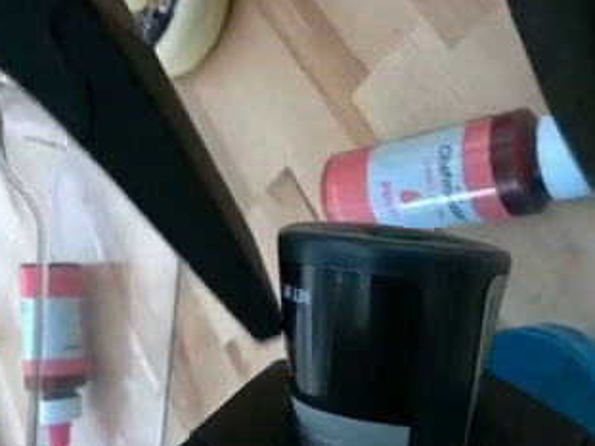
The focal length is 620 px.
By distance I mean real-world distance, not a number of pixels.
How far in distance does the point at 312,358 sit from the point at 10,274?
1.436ft

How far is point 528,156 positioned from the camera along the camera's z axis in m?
0.189

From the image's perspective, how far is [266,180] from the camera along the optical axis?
29.8cm

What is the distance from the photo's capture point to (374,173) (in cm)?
21.9

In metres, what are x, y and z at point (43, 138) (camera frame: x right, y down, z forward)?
(-0.175, -0.057, 0.437)

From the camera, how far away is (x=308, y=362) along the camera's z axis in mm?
84

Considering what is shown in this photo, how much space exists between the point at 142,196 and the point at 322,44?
20.9 centimetres

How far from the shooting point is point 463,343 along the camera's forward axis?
81mm

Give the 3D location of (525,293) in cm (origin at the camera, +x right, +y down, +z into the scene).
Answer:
(8.1, 2.5, 21.6)

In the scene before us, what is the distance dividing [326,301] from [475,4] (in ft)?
0.613

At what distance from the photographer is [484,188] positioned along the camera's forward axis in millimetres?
195

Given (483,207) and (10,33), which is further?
(483,207)

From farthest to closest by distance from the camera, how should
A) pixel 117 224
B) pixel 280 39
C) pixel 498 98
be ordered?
pixel 117 224, pixel 280 39, pixel 498 98

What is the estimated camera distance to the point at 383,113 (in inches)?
10.15

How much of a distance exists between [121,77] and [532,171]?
142mm

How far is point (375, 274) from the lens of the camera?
0.080 metres

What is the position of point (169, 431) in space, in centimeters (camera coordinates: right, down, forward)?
(-7.1, 11.6, 34.0)

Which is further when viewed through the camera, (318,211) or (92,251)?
(92,251)

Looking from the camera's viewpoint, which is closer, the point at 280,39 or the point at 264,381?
the point at 264,381

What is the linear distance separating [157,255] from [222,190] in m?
0.261

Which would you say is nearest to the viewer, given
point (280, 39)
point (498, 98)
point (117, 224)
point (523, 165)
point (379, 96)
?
point (523, 165)

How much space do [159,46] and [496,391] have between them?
0.875 feet

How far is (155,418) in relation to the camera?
34.7cm
